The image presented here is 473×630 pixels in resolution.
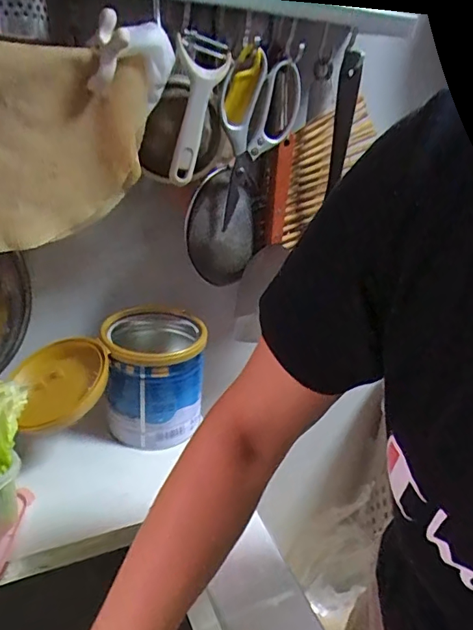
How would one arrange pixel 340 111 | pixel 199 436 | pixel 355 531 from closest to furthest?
1. pixel 199 436
2. pixel 340 111
3. pixel 355 531

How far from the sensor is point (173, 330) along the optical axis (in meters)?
0.691

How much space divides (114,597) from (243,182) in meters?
0.417

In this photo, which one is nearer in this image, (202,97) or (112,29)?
(112,29)

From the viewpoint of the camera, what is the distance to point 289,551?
106.3cm

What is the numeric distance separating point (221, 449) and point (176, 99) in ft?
1.143

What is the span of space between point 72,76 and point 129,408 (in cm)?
36.6

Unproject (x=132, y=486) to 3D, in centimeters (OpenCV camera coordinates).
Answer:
(-12.3, 20.2, 58.4)

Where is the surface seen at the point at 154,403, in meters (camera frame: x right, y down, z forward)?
(-0.098, 0.106, 0.595)

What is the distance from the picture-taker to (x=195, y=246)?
581 mm

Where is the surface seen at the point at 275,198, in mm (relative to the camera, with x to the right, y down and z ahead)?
(47, -140, 596)

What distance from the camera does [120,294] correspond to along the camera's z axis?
2.416 ft

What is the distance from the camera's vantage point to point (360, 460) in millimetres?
1076

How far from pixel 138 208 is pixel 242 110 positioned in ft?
0.601

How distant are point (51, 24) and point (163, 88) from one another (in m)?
0.108

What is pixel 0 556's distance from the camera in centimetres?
47.8

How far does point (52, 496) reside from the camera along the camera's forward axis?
0.552 metres

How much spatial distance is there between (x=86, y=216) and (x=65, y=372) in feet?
0.659

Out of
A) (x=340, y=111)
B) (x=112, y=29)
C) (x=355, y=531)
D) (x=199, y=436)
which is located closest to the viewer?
(x=199, y=436)

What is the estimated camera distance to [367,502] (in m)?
1.050

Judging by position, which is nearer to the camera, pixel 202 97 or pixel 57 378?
pixel 202 97

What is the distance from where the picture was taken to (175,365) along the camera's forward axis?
585 millimetres

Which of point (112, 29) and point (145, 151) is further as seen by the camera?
point (145, 151)
